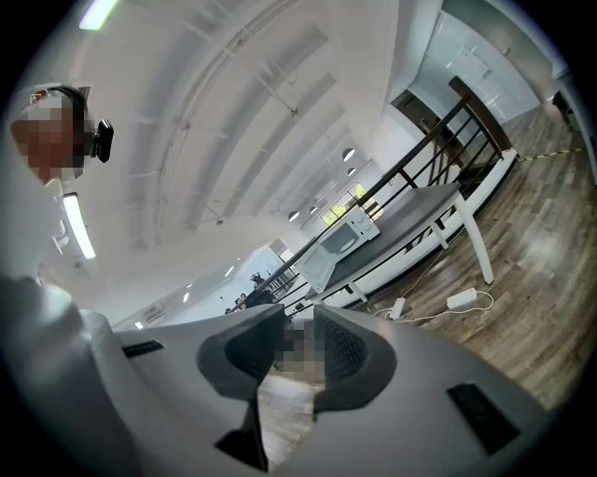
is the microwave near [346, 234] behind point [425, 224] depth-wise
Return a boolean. True
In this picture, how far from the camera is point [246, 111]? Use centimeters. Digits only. 214.5
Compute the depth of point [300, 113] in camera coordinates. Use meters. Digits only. 3.009
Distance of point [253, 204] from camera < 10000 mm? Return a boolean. True
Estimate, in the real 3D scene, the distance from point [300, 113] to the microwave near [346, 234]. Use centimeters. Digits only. 380.1
